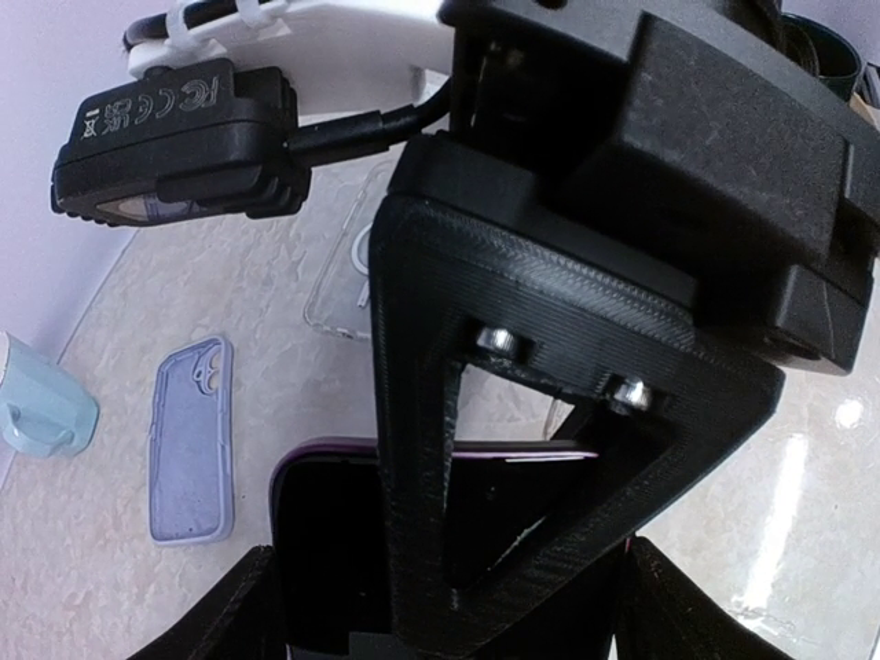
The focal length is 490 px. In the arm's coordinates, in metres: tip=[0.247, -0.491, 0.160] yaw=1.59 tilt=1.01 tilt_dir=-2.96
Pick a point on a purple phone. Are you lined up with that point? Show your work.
Purple phone: at (323, 550)
Spot straight below the gripper: (447, 571)
Error right in the image ≈ -0.021 m
Error up in the image ≈ 0.003 m
Image right, in the arm's axes = (cos(yaw), sin(yaw)) = (cos(1.59), sin(1.59)) = (-0.019, 1.000)
Image up, in the arm's axes = (-sin(yaw), cos(yaw)) = (-1.000, -0.019)
Move = error right × image right + error up × image up = -0.021 × (-0.019, 1.000) + 0.003 × (-1.000, -0.019) = (-0.003, -0.021) m
Goal = tip + move = (0.247, -0.491) + (-0.003, -0.021) = (0.244, -0.512) m
Distance to move = √((-0.003)² + (-0.021)²) = 0.021 m
Lined up (within 0.02 m)? 0.021 ≥ 0.02, so no
